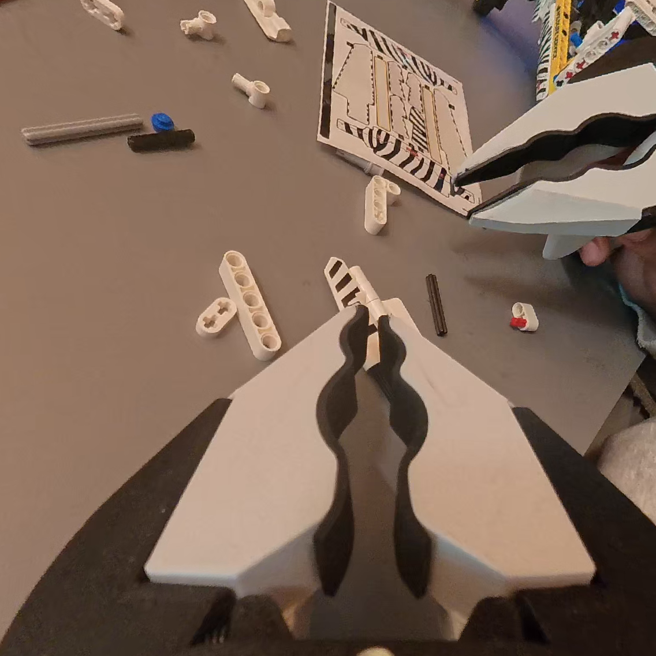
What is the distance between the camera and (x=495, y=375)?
204 mm

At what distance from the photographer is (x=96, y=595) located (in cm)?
6.3

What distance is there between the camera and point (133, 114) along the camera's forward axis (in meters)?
0.185

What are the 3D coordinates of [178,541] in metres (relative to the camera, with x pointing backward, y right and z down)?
(-0.069, -0.021, 0.032)

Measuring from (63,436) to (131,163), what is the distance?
0.101m

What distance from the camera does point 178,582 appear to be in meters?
0.064

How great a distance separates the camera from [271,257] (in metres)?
0.184

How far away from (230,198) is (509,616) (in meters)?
0.172

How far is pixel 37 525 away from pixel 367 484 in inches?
3.51

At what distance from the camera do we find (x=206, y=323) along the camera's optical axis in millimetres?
157

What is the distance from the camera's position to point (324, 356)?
0.111m

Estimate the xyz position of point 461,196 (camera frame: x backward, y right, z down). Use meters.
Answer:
(-0.263, 0.078, -0.074)

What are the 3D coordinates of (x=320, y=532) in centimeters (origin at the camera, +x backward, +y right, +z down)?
(-6.9, -0.1, 3.1)

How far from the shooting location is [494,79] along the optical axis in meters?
0.375

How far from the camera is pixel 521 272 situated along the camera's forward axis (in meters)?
0.257

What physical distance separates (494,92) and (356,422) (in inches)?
12.59
